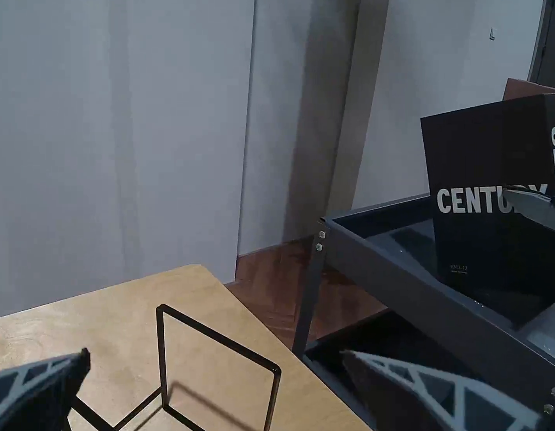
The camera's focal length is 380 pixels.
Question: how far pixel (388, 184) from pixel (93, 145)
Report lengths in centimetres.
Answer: About 171.0 centimetres

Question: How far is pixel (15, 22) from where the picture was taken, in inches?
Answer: About 42.6 inches

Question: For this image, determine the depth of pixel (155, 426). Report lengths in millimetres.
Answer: About 343 millimetres

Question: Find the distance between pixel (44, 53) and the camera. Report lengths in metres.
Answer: About 1.174 metres

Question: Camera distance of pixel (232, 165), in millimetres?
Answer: About 1628 millimetres

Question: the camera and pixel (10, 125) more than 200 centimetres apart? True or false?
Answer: False

